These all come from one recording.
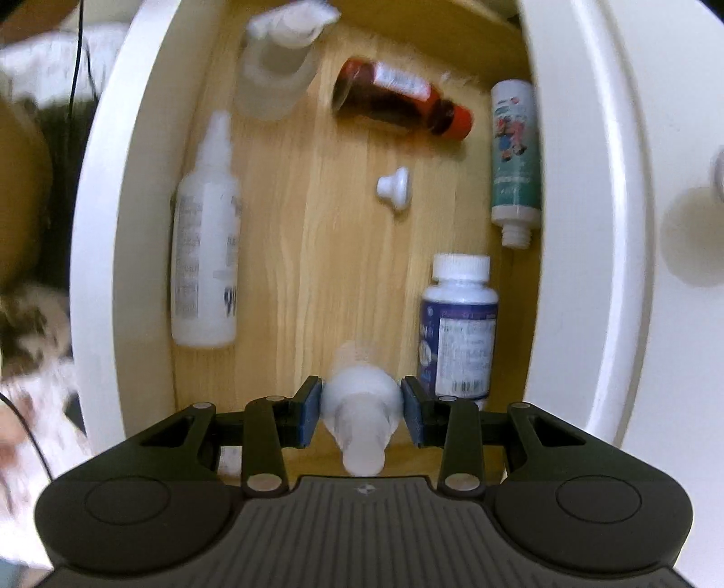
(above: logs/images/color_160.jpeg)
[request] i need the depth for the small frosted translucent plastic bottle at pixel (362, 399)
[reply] 11.9 centimeters
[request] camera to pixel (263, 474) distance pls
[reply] 6.0 centimeters
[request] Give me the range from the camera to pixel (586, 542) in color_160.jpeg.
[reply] 3.4 centimeters
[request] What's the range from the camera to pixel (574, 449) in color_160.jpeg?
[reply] 5.9 centimeters
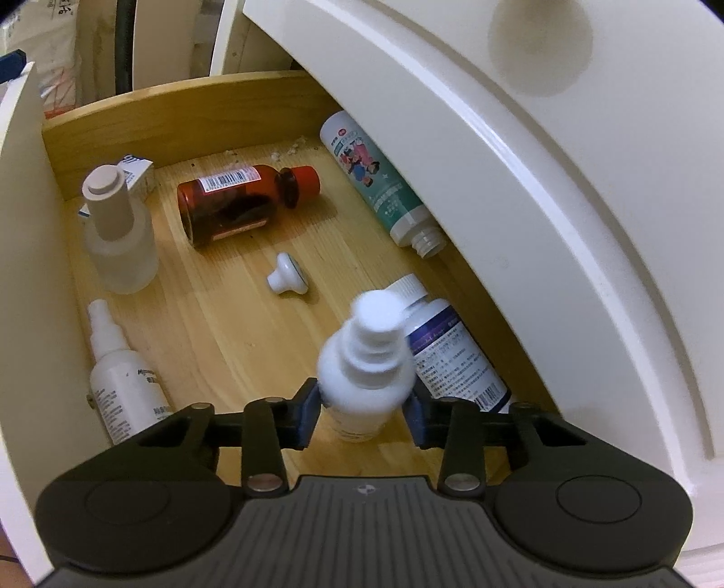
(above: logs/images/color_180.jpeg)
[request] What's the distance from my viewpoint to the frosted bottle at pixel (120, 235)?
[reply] 14.8 centimeters
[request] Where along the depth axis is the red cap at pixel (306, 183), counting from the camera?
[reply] 23.2 centimeters
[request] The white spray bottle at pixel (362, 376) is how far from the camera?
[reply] 10.1 centimeters
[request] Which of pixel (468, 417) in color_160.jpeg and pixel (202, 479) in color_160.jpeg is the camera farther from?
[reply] Pixel (468, 417) in color_160.jpeg
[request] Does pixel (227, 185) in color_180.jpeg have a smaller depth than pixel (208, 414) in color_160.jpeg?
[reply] No
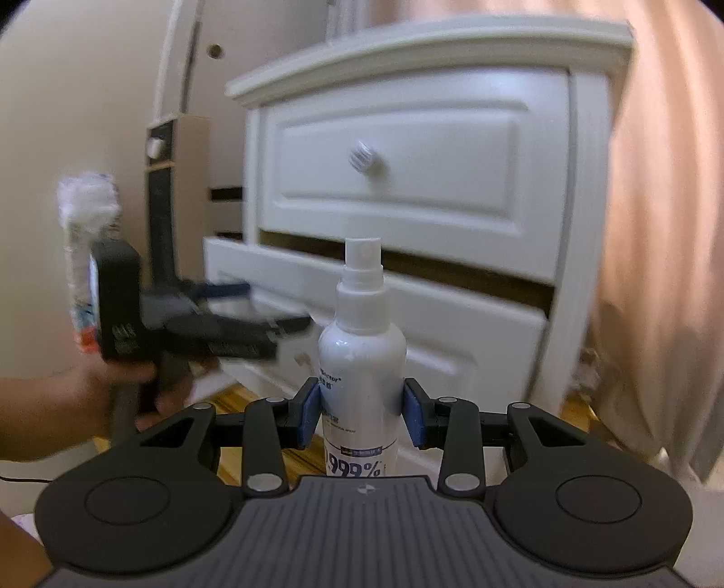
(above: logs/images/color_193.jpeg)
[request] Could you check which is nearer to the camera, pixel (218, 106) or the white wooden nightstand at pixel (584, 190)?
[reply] The white wooden nightstand at pixel (584, 190)
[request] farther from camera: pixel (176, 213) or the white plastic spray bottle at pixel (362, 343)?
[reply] Pixel (176, 213)
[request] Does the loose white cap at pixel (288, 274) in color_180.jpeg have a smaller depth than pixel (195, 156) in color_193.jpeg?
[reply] Yes
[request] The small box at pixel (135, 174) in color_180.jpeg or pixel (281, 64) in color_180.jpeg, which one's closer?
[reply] The small box at pixel (135, 174) in color_180.jpeg
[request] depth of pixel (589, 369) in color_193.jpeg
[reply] 65.3 centimeters
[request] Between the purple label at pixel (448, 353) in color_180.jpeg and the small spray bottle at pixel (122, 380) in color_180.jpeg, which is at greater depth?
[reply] The purple label
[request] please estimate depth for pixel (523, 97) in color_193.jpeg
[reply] 22.0 centimeters
